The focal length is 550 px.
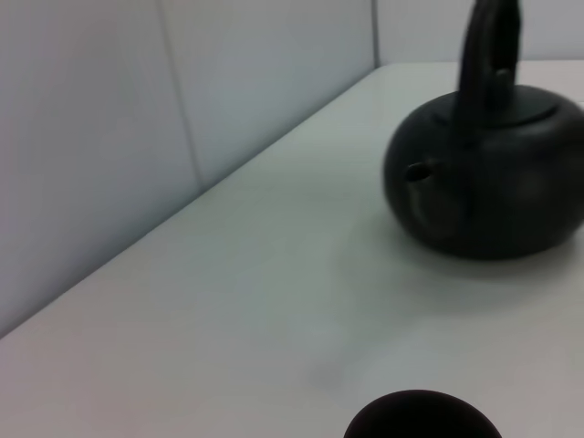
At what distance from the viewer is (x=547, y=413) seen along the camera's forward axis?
0.813 ft

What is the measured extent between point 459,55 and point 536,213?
507 mm

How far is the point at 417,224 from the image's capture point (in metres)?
0.340

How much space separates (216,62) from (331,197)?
0.564 ft

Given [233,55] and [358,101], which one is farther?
[358,101]

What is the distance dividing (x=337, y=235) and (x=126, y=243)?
0.579 ft

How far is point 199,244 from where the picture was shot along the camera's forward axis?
435 mm

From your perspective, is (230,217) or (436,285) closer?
(436,285)

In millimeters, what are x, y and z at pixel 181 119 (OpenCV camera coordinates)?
(-92, -89, 492)

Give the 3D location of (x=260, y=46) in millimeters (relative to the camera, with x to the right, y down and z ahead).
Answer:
(-26, -179, 574)

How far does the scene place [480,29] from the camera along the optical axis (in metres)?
0.293

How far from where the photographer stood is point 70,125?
1.308ft

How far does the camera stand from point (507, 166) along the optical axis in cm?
30.7

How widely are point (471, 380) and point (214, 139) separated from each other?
0.345 m

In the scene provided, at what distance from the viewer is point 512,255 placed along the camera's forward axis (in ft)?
1.110

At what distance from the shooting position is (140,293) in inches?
15.22

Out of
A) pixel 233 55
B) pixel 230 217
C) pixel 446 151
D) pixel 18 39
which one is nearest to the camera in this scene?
pixel 446 151
